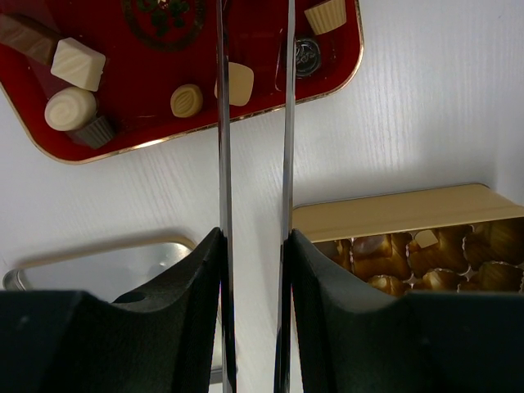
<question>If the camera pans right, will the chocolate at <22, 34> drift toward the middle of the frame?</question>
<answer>No.</answer>
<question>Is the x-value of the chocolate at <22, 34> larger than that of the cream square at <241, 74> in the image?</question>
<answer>No.</answer>
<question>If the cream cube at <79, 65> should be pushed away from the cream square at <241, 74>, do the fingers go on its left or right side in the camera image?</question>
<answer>Right.</answer>
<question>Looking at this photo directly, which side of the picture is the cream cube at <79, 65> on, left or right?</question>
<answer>Left.</answer>
